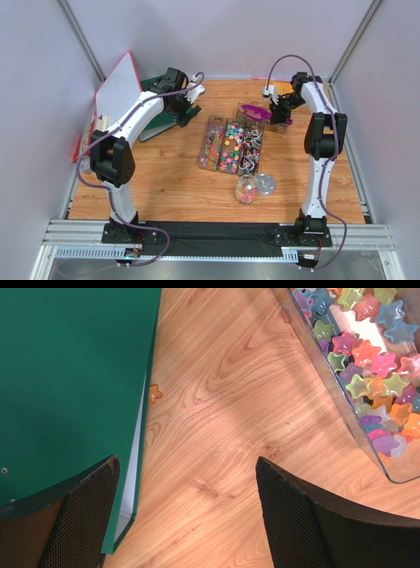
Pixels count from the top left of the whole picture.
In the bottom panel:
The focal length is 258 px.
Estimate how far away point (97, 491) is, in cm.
11.2
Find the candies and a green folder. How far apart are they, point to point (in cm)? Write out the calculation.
Candies: at (368, 351), depth ~ 22.1 cm
Green folder: at (38, 372), depth ~ 24.9 cm
Gap in the image plane ~ 30.3 cm
Depth gap = 24.9 - 22.1 = 2.8 cm
Total distance = sqrt(gap in the image plane**2 + depth gap**2) = sqrt(30.3**2 + 2.8**2) = 30.4 cm
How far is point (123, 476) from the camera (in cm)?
25.1
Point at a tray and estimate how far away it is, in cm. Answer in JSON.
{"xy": [350, 411], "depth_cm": 22.9}
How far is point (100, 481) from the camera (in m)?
0.116
